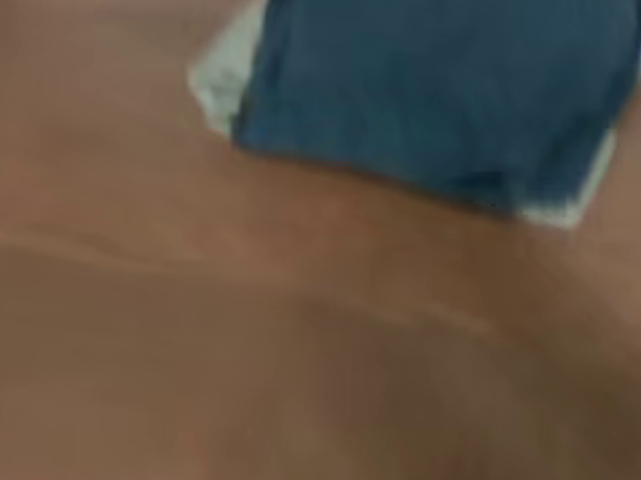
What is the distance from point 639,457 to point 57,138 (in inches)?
17.35

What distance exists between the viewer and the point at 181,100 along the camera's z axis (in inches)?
25.98

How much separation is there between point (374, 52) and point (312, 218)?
0.375 ft

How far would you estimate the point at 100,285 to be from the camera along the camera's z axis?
0.570 m

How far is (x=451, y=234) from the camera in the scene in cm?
56.0

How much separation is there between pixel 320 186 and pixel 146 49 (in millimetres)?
195

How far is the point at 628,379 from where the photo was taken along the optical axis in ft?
1.580

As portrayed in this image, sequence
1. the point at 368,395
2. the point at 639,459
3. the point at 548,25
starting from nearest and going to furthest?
the point at 639,459 → the point at 368,395 → the point at 548,25

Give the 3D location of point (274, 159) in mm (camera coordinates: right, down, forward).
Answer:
(-28, -55, 616)

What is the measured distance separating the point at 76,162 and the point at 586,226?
34.3 cm

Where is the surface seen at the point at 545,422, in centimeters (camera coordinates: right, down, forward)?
(12.5, 10.2, 47.5)

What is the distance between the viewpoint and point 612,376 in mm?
484

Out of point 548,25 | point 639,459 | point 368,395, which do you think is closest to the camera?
point 639,459

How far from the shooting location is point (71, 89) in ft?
2.227

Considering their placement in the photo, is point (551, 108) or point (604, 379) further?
point (551, 108)

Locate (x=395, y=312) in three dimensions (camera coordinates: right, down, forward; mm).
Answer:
(47, 44, 531)

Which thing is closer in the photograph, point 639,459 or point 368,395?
point 639,459

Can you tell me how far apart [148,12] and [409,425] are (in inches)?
16.08

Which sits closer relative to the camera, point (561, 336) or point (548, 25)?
point (561, 336)

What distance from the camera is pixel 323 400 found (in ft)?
1.648

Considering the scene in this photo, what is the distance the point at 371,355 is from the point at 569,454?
12.8 cm

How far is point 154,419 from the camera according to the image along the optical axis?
51.1cm

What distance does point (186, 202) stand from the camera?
0.602 metres
